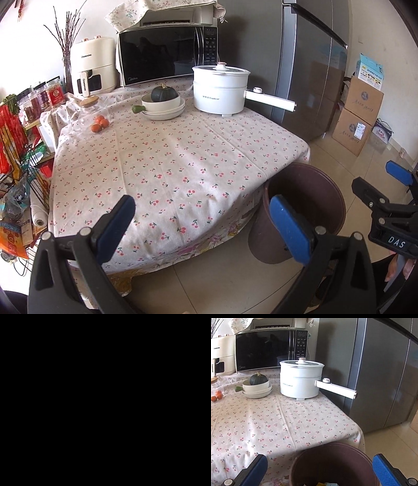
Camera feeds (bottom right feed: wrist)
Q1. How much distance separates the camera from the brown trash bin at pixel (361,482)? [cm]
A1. 35.0 cm.

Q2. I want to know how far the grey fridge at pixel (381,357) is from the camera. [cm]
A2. 58.7 cm.

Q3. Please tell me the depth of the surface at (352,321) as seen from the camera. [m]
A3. 0.560 m.

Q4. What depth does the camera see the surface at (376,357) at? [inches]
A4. 22.8 in.

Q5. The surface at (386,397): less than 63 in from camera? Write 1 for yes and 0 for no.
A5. 1

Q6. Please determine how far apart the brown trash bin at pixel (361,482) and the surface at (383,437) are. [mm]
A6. 636 mm.

